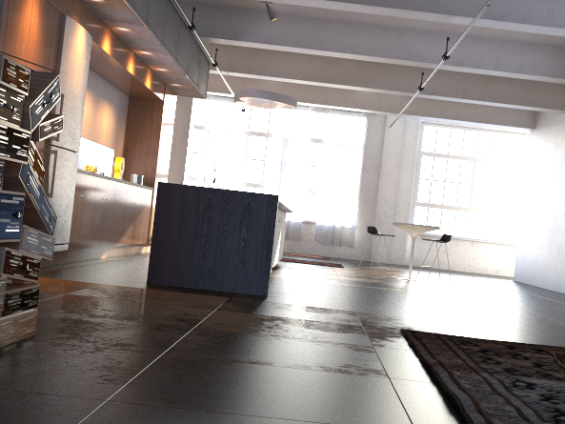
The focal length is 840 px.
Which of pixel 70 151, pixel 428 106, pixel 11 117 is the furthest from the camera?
pixel 428 106

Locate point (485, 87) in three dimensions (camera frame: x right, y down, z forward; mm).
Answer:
(3890, -2395, 16017)

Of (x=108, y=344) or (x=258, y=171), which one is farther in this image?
(x=258, y=171)

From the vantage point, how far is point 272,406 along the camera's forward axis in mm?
3178

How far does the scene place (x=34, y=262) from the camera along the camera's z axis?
425cm

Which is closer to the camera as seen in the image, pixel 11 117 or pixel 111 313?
pixel 11 117

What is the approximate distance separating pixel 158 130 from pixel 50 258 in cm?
921

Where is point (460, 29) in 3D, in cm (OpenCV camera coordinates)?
(272, -280, 1282)

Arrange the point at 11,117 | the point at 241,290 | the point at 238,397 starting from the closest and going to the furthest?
the point at 238,397
the point at 11,117
the point at 241,290

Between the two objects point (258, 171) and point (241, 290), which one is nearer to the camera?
point (241, 290)

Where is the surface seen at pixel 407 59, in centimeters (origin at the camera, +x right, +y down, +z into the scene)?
(196, -239, 1320)

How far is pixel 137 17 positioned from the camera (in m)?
9.15

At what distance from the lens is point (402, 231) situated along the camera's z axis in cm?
2159

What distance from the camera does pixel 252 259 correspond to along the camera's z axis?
26.2 ft

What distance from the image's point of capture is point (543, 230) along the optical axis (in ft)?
56.1

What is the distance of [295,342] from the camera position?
499cm

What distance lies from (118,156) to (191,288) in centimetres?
583

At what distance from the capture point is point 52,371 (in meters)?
3.44

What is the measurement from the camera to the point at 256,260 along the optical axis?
798 cm

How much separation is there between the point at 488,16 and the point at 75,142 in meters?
5.14

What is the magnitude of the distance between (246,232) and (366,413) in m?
4.84

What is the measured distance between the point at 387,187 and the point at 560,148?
576 cm

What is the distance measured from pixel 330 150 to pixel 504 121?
4.78m
